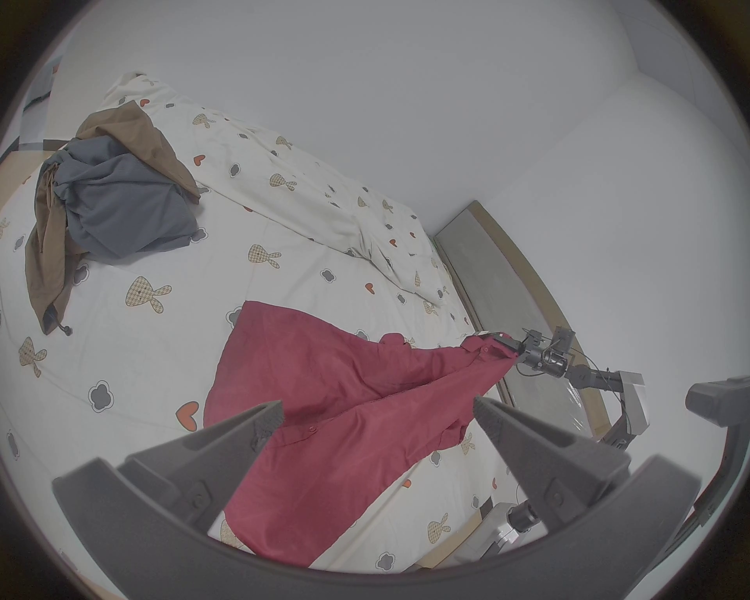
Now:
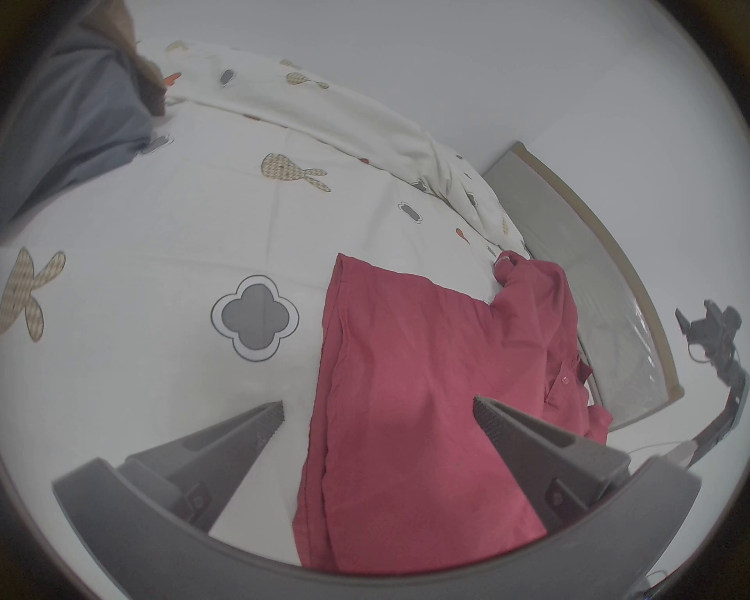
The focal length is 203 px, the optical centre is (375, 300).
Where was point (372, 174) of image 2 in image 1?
[312, 250]
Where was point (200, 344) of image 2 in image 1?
[222, 324]
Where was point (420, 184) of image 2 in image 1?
[349, 252]
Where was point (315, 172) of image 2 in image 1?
[274, 255]
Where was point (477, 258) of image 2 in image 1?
[374, 305]
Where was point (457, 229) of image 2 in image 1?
[368, 283]
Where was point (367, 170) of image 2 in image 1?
[310, 247]
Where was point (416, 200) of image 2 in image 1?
[339, 265]
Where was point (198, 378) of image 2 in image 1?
[220, 332]
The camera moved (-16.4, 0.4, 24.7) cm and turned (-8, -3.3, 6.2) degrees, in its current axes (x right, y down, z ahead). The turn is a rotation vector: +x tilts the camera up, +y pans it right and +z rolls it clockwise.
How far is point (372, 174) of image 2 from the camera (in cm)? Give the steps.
Same point in image 1: (312, 250)
Lens distortion: too large to triangulate
Depth ≈ 30.2 cm
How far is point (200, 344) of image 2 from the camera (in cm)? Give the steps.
Same point in image 1: (222, 324)
Lens distortion: too large to triangulate
Depth ≈ 7.8 cm
